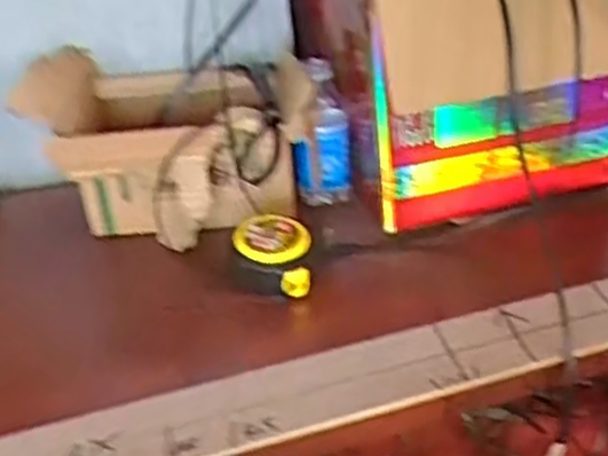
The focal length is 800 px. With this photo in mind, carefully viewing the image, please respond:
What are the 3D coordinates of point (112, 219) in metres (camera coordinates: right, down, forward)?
(-0.211, -0.009, 0.890)

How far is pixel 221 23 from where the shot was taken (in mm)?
837

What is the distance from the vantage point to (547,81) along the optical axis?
2.430 feet

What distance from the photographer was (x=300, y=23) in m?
1.06

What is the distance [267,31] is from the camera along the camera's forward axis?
102.6 centimetres

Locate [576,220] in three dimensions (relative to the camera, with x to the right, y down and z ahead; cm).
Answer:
(29.2, -0.8, 84.5)

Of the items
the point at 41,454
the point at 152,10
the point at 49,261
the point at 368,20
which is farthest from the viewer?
the point at 152,10

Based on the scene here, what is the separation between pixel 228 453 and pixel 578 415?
730mm

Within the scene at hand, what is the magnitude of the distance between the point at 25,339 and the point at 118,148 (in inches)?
8.69

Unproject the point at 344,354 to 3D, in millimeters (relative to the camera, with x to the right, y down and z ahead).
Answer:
(34, 107, 672)

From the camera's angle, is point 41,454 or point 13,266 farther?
point 13,266

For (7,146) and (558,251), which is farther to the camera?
(7,146)

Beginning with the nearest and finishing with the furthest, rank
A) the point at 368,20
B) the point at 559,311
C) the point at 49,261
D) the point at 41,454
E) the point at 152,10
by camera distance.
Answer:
1. the point at 41,454
2. the point at 559,311
3. the point at 368,20
4. the point at 49,261
5. the point at 152,10

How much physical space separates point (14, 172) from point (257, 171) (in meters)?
0.37

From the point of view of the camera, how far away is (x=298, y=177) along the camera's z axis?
88.9cm

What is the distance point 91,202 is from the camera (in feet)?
2.87

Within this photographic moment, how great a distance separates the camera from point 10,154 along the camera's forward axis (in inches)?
40.69

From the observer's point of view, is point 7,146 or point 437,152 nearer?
point 437,152

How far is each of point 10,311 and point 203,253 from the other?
0.21 meters

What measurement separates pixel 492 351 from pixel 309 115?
1.087 ft

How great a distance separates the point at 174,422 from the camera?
619 mm

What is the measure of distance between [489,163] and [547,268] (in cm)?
13.2

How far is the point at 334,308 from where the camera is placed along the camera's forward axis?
29.99 inches
